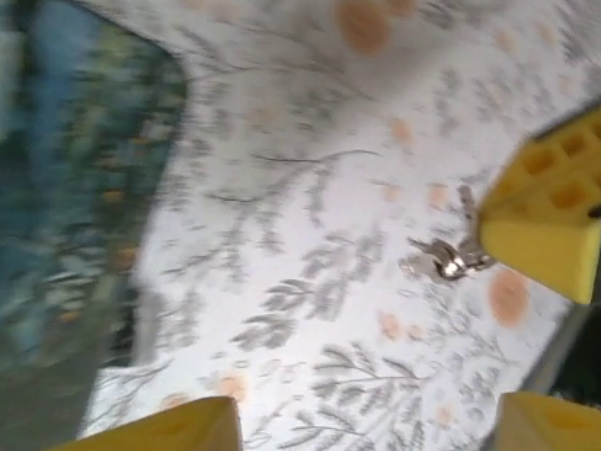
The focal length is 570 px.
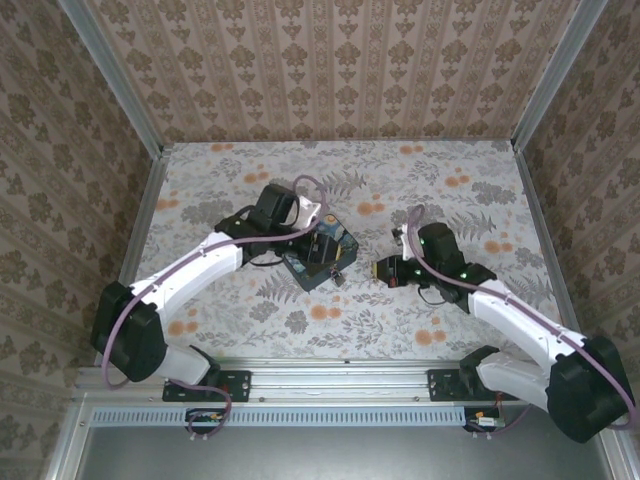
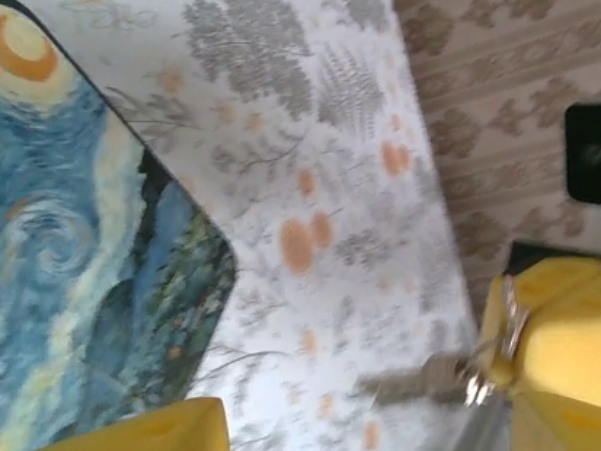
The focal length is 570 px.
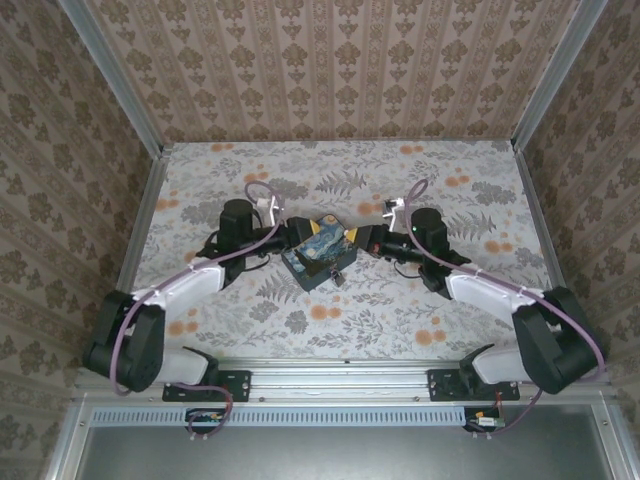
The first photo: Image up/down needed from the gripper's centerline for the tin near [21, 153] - Up.
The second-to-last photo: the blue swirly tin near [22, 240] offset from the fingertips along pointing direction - 6.3 cm.
